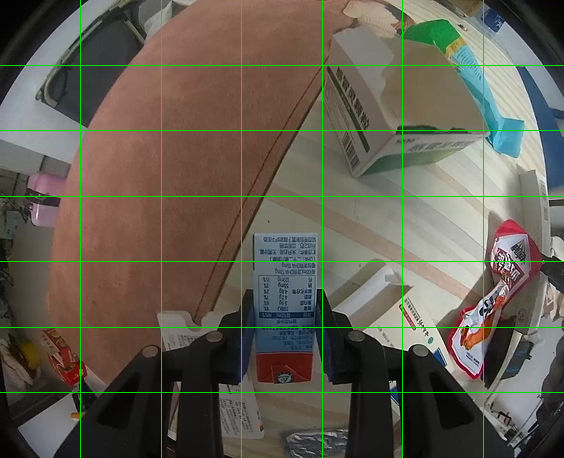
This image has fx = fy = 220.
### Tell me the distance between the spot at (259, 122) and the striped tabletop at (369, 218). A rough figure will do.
roughly 0.11 m

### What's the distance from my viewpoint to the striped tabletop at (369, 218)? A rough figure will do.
roughly 0.15 m

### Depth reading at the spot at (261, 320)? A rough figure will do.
roughly 0.10 m

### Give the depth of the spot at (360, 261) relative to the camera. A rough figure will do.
roughly 0.15 m

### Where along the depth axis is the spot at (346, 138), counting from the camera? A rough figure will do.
roughly 0.14 m

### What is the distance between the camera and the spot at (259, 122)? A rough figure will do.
roughly 0.15 m

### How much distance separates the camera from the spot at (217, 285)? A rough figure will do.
roughly 0.15 m

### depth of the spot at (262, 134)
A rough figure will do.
roughly 0.15 m

